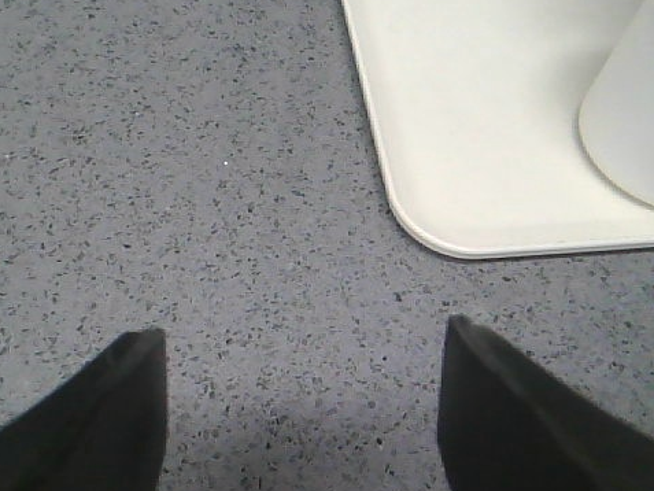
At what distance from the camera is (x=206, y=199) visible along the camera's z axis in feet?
0.971

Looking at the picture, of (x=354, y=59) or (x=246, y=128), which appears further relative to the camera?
(x=354, y=59)

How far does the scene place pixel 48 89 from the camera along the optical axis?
1.036 feet

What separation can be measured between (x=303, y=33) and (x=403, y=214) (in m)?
0.129

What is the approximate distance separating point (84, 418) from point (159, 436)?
3.2 cm

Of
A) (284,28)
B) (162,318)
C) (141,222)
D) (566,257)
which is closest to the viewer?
(162,318)

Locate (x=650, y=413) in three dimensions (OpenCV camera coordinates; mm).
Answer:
(127, 66, 274)

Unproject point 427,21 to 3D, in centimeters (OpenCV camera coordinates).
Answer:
(5.6, -12.6, 37.4)

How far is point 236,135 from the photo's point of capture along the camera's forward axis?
1.040 ft

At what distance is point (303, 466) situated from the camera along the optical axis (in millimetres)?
245

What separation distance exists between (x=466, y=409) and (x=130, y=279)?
0.629ft

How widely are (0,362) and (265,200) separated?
0.124 meters

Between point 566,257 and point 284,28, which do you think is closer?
point 566,257

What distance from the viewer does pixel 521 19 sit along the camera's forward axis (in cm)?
38.5

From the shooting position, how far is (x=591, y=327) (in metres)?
0.290

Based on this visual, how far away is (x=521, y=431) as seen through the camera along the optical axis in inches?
3.55

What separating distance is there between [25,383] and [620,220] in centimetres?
26.5

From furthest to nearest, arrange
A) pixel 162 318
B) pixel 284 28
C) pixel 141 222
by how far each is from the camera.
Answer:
pixel 284 28, pixel 141 222, pixel 162 318

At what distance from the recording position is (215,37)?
348 millimetres

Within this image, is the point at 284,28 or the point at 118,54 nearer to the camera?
the point at 118,54

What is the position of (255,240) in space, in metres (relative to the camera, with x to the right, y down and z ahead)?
(-0.031, -0.002, 0.289)

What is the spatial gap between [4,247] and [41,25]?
131 millimetres

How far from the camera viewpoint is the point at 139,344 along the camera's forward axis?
108 mm
